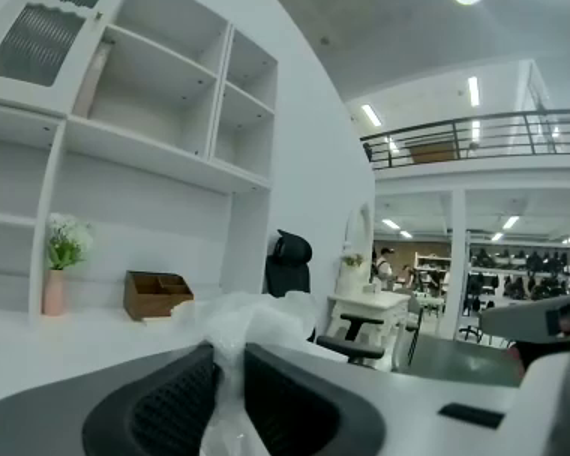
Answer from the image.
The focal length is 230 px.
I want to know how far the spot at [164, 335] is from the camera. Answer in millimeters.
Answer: 483
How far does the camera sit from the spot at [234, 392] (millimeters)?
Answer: 92
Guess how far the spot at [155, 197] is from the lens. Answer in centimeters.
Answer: 71.2
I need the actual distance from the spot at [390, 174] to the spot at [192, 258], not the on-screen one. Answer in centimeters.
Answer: 445.7
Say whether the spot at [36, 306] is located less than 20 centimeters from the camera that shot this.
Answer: No
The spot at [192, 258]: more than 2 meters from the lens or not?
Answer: No
